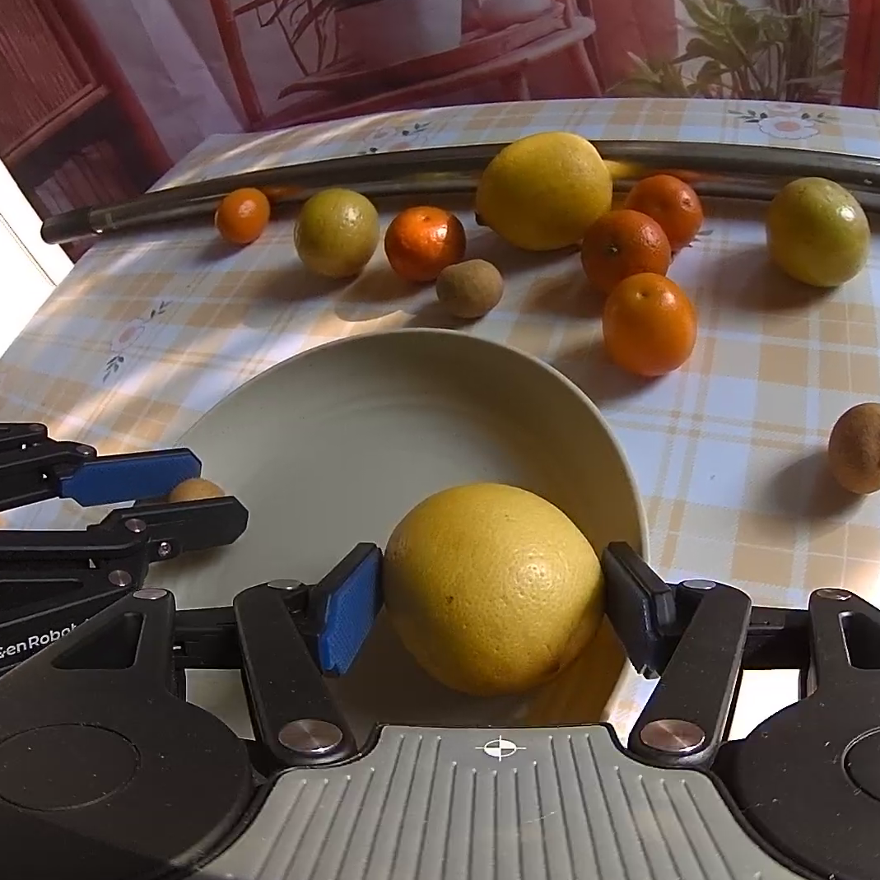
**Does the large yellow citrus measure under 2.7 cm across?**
No.

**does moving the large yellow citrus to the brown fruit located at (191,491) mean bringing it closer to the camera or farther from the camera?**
Farther.

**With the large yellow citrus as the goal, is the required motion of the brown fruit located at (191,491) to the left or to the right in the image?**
Right.

